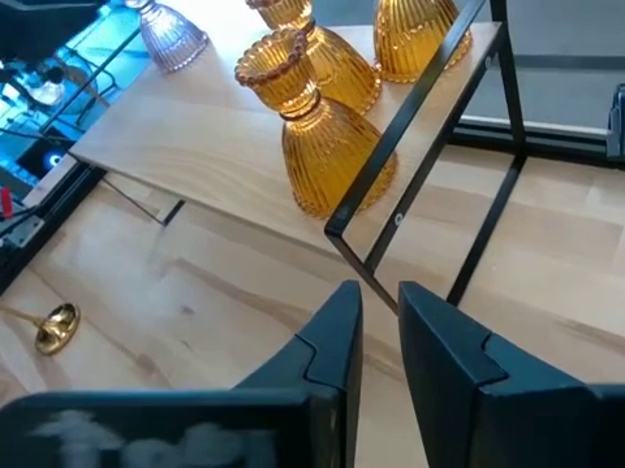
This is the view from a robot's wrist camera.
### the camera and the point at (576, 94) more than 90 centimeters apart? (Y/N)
Y.

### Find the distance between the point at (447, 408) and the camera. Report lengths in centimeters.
About 7.2 centimeters.

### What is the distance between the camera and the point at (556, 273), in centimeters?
About 31.1 centimeters.

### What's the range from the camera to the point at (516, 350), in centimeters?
About 6.7 centimeters.

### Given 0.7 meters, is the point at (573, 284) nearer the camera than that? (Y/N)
Y.

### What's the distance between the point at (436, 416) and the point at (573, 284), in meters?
About 0.283 meters.

